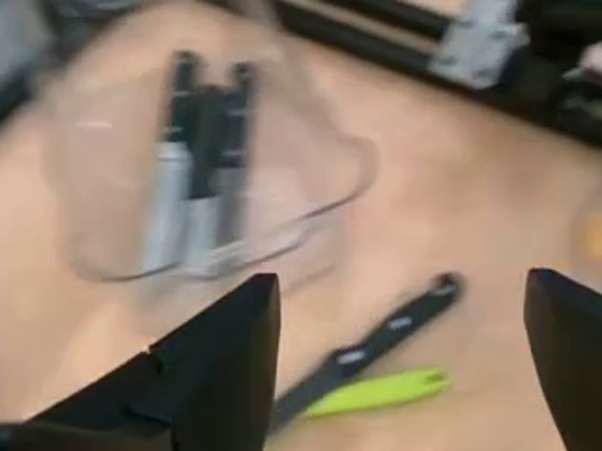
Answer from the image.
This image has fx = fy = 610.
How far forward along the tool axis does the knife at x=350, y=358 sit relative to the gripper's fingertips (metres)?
0.212 metres forward.
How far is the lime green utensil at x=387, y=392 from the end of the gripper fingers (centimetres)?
Around 27.5 centimetres to the lime green utensil at x=387, y=392.
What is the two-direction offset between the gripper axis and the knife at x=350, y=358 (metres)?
The alignment correction needed for the knife at x=350, y=358 in gripper coordinates is 0.006 metres left and 0.168 metres down.
